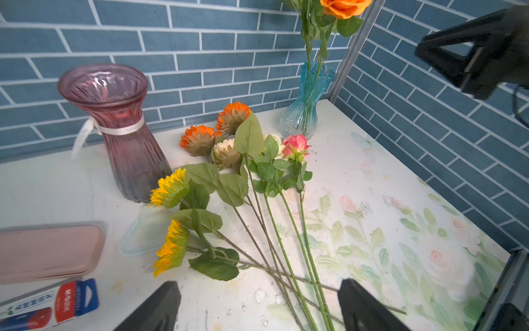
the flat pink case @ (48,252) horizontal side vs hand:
left
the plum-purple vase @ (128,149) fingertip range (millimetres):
304
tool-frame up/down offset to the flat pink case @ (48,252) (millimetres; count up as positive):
-133
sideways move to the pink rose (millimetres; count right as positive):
+102
